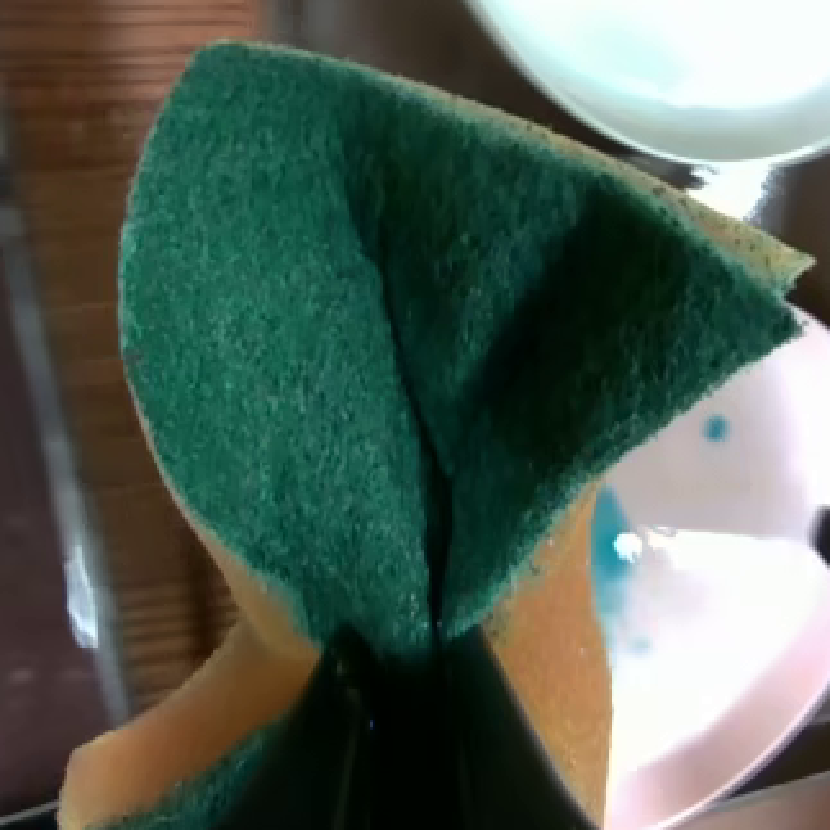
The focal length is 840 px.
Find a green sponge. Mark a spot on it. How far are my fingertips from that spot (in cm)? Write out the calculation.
Where the fingertips would meet: pixel (404, 666), depth ≈ 9.5 cm
Green sponge: pixel (438, 304), depth ≈ 8.9 cm
Forward = object depth − fingertip depth = 8.9 − 9.5 = -0.6 cm
Right of the fingertips ≈ 0.4 cm
Down from the fingertips ≈ -4.1 cm
Distance = √(forward² + right² + down²) = √((-0.6)² + 0.4² + (-4.1)²) = 4.2 cm
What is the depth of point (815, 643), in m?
0.29
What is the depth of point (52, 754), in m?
0.21
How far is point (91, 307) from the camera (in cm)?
19.0
